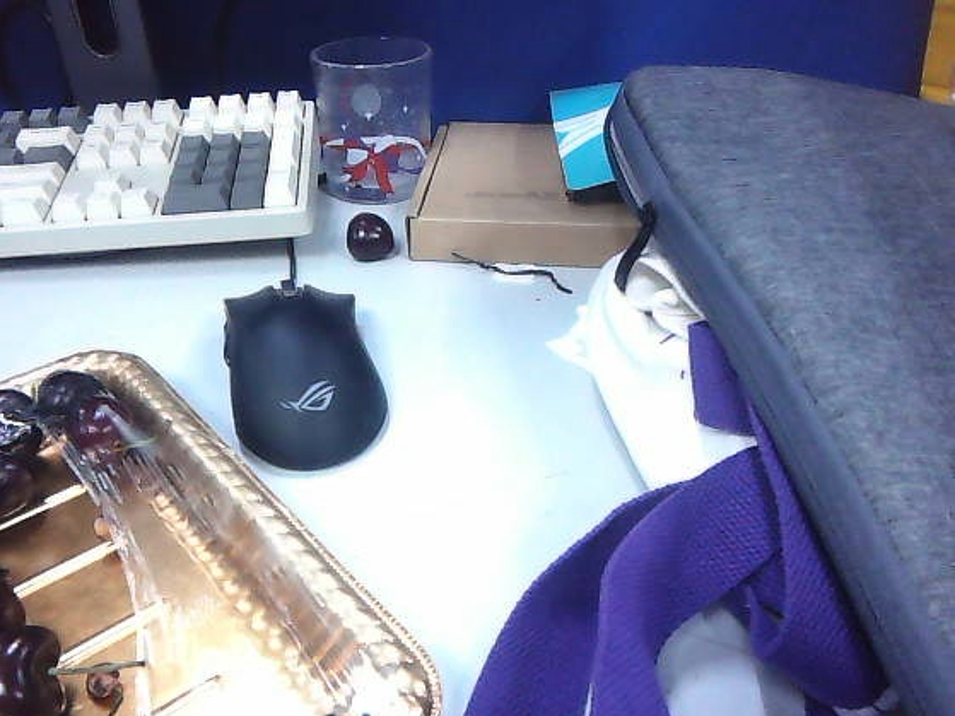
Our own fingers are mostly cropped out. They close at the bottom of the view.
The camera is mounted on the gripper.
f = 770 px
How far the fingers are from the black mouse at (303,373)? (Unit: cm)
Approximately 23.0 centimeters.

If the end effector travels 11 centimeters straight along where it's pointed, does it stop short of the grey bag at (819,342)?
Yes.

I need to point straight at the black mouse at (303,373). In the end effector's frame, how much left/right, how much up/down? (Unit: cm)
4.2 centimeters to the left / 7.2 centimeters down.

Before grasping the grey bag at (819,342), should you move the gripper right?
Yes.

